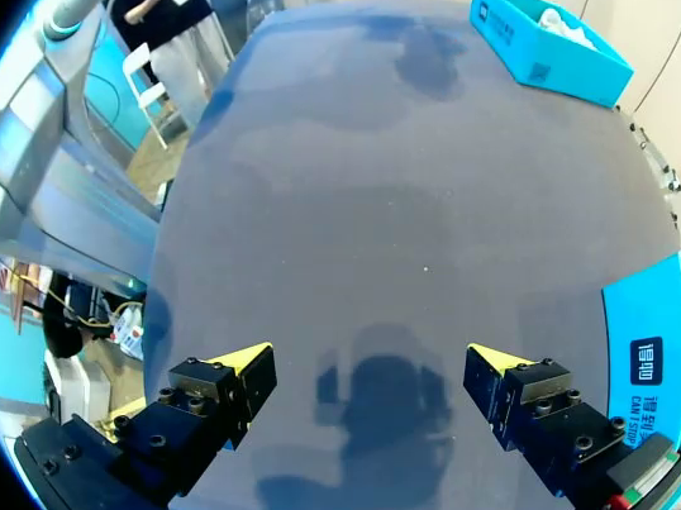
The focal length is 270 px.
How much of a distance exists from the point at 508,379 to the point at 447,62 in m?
0.553

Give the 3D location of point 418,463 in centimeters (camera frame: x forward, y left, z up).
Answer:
(20.7, -7.4, -22.0)

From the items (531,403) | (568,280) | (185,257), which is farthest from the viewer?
(185,257)

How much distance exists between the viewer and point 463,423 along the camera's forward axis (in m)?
0.213

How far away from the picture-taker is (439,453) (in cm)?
20.7

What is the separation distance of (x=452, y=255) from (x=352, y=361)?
0.514 feet

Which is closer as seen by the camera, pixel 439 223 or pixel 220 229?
pixel 439 223

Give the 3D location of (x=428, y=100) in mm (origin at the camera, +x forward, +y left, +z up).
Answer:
(359, -135, 249)

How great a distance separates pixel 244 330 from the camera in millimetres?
287

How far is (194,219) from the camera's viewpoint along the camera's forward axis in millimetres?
355

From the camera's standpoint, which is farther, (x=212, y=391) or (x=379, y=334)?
(x=379, y=334)

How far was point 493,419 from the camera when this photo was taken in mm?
74

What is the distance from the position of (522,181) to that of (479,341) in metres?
0.220

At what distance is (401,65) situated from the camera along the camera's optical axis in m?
0.404

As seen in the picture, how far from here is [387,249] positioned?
0.949 feet

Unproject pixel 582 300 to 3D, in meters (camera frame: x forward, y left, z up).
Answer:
(0.223, -0.294, -0.059)

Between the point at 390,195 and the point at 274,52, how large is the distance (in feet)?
1.697

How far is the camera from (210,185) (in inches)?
14.60

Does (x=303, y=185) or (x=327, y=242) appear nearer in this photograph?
(x=327, y=242)

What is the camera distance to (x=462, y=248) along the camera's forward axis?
0.275 meters

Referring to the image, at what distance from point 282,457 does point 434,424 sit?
0.562 feet

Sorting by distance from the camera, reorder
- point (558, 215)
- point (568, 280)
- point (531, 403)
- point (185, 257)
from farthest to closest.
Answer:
point (185, 257) > point (558, 215) > point (568, 280) > point (531, 403)

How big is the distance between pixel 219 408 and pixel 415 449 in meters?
0.241
